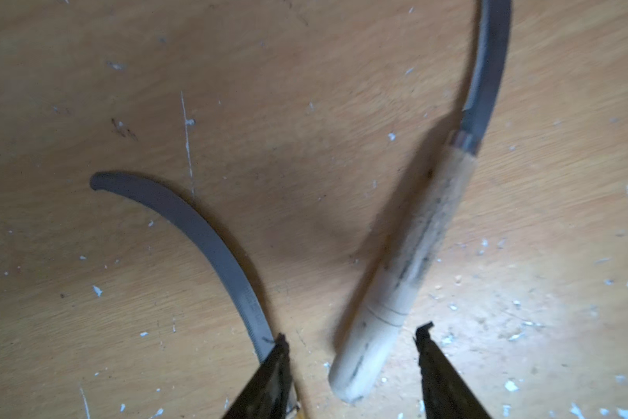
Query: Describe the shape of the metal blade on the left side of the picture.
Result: Curved, like a crescent
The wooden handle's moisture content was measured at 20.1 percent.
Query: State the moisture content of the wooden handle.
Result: 20.1 percent
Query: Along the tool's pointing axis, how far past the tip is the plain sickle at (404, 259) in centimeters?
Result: 4.1
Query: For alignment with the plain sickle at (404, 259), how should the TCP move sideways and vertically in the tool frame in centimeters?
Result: right by 2.6, then up by 0.8
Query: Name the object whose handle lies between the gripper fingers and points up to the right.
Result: A sickle
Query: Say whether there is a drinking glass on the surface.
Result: No, there is no drinking glass on the surface.
